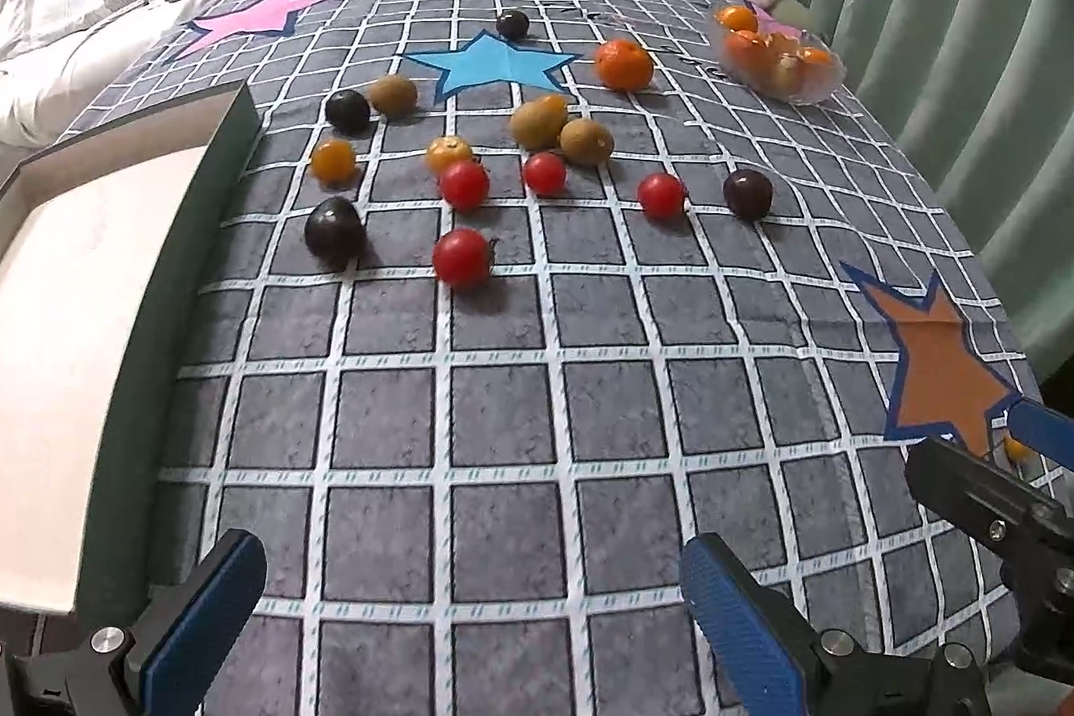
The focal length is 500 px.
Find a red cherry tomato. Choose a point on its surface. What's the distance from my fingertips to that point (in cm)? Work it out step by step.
Where the fingertips would meet: at (469, 521), depth ~ 13.1 cm
Red cherry tomato: at (462, 256), depth ~ 17.7 cm
Forward = object depth - fingertip depth = 17.7 - 13.1 = 4.6 cm
Right of the fingertips ~ -0.2 cm
Down from the fingertips ~ -8.4 cm
Distance = sqrt(forward**2 + right**2 + down**2) = sqrt(4.6**2 + (-0.2)**2 + (-8.4)**2) = 9.6 cm
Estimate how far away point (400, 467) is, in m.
0.156
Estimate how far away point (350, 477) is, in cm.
15.5
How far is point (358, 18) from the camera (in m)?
0.352
